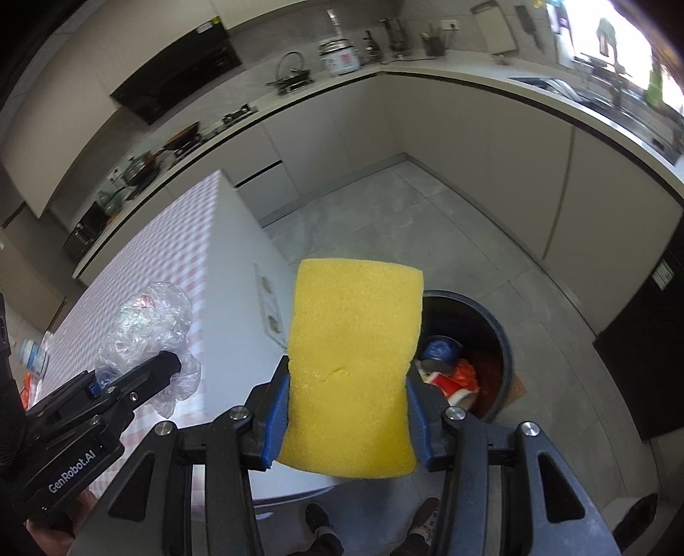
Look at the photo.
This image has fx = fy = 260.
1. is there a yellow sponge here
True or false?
True.
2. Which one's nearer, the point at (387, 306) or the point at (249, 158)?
The point at (387, 306).
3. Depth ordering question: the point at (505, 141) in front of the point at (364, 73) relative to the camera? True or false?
True.
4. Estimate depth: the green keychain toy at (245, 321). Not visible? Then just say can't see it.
can't see it
